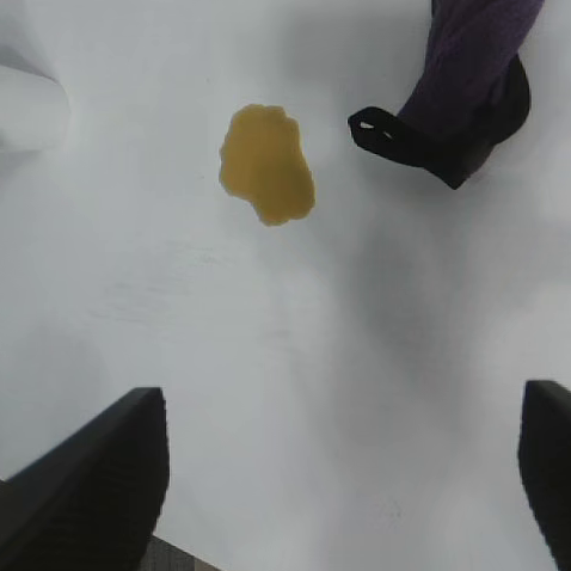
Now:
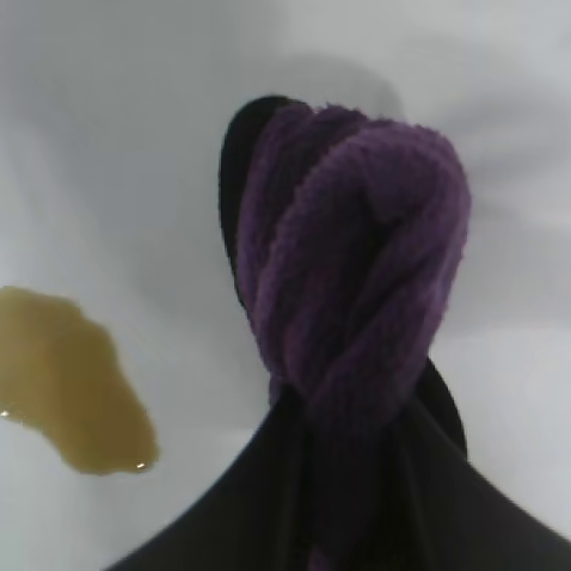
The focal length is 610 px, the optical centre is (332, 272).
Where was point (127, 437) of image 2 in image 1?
[298, 194]
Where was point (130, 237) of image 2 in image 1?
[314, 65]
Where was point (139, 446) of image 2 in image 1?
[303, 198]
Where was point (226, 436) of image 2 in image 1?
[353, 188]
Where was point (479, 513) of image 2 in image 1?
on the gripper
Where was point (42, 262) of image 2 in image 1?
[267, 88]
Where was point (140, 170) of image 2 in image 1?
[323, 26]
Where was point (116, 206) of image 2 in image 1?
[309, 48]
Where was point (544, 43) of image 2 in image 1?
out of view
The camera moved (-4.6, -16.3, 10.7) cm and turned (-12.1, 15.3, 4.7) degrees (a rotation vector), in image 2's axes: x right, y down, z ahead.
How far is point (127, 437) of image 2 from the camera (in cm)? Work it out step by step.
Same point in image 1: (298, 194)
Lens distortion: small
With the camera's turn undone = (298, 194) rotated by (12.1, -15.3, -4.7) degrees = (108, 59)
Disparity in y = 59 - 437 = -378 px
Pixels from centre = 59 - 272 = -213 px
Depth = (focal length * move down - pixels from centre * move ahead) / disparity = (610 * (-16.3) - (-213) * 10.7) / (-378) = (-9943 - (-2279.1)) / (-378) = -7663.9 / (-378) = 20.3 cm
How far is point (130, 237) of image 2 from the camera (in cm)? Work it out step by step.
Same point in image 1: (314, 65)
Lens distortion: small
With the camera's turn undone = (314, 65) rotated by (12.1, -15.3, -4.7) degrees = (108, -99)
Disparity in y = -99 - 237 = -336 px
Pixels from centre = -99 - 272 = -371 px
Depth = (focal length * move down - pixels from centre * move ahead) / disparity = (610 * (-16.3) - (-371) * 10.7) / (-336) = (-9943 - (-3969.7)) / (-336) = -5973.3 / (-336) = 17.8 cm
